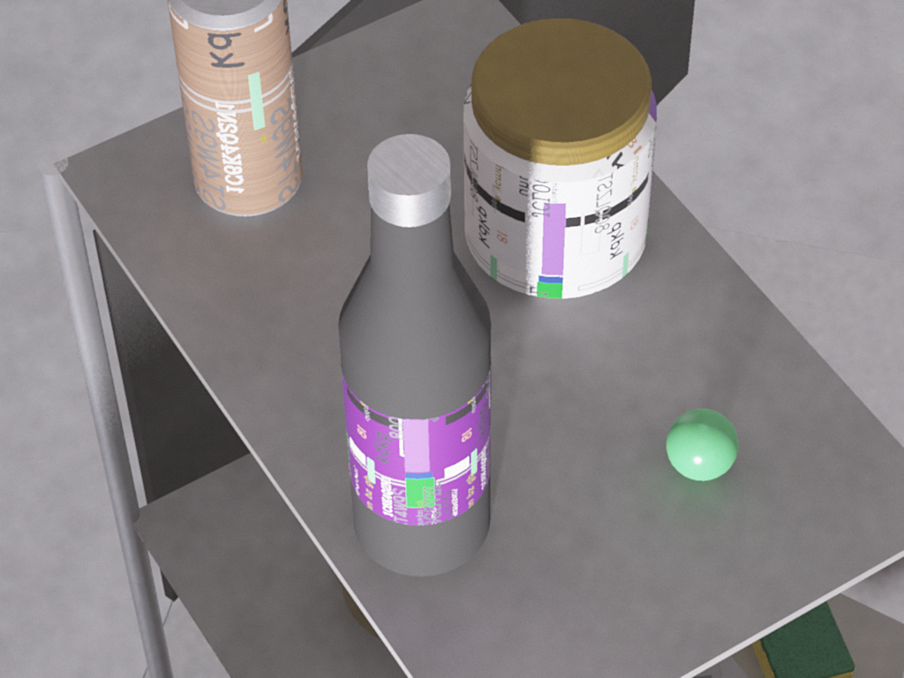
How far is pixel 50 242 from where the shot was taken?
2854 mm

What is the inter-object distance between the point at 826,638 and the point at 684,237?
2.064ft

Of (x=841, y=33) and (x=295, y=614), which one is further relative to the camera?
(x=841, y=33)

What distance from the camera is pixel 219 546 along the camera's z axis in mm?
1415

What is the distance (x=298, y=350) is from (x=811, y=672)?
0.697 meters

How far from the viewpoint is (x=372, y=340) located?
92.2cm

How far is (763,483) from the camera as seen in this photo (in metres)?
1.063

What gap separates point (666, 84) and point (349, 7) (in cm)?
51.5

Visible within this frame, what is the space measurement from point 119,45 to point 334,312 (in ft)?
6.548

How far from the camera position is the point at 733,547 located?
1043 mm

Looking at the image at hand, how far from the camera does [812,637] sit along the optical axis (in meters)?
1.703

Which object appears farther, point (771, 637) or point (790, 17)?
point (790, 17)

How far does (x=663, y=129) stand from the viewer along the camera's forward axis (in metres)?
2.955

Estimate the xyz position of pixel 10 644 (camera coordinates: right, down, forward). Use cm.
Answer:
(-46.2, 32.0, 251.7)

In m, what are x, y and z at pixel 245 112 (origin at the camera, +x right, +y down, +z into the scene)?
(-0.094, -0.104, 1.100)

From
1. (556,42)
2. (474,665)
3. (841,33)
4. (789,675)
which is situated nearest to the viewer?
(474,665)

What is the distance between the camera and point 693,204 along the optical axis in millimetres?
2880

